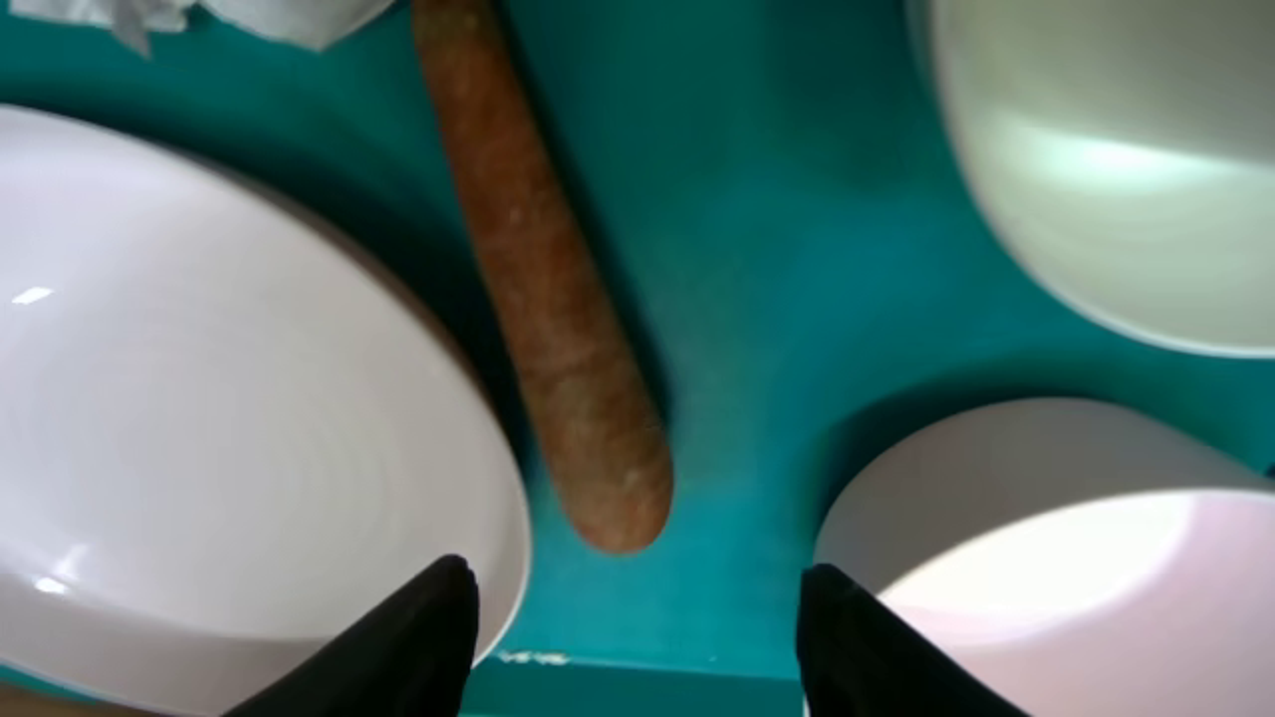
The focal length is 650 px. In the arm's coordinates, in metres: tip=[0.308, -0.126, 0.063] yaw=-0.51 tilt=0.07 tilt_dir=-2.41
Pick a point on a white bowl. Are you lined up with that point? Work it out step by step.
White bowl: at (1144, 536)
Going straight down, the gripper lands at: (640, 413)
Error right in the picture ≈ 0.134 m
Error up in the picture ≈ -0.049 m
Picture right, in the arm's axes = (cos(yaw), sin(yaw)) = (cos(-0.51), sin(-0.51)) = (0.873, -0.488)
Picture up, in the arm's axes = (-sin(yaw), cos(yaw)) = (0.488, 0.873)
Move = error right · picture right + error up · picture up = 0.134 · (0.873, -0.488) + (-0.049) · (0.488, 0.873) = (0.093, -0.108) m
New position = tip + move = (0.308, -0.126) + (0.093, -0.108) = (0.401, -0.234) m
Length of the move = √(0.093² + (-0.108)²) = 0.143 m
Lined up (within 0.02 m)? 0.143 ≥ 0.02, so no
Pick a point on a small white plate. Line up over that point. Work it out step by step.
Small white plate: at (254, 449)
Going straight down, the gripper lands at: (640, 413)
Error right in the picture ≈ -0.101 m
Error up in the picture ≈ -0.028 m
Picture right, in the arm's axes = (cos(yaw), sin(yaw)) = (cos(-0.51), sin(-0.51)) = (0.873, -0.488)
Picture up, in the arm's axes = (-sin(yaw), cos(yaw)) = (0.488, 0.873)
Move = error right · picture right + error up · picture up = -0.101 · (0.873, -0.488) + (-0.028) · (0.488, 0.873) = (-0.102, 0.025) m
New position = tip + move = (0.308, -0.126) + (-0.102, 0.025) = (0.206, -0.101) m
Length of the move = √((-0.102)² + 0.025²) = 0.105 m
Lined up before the move (within 0.02 m)? 0.105 ≥ 0.02, so no
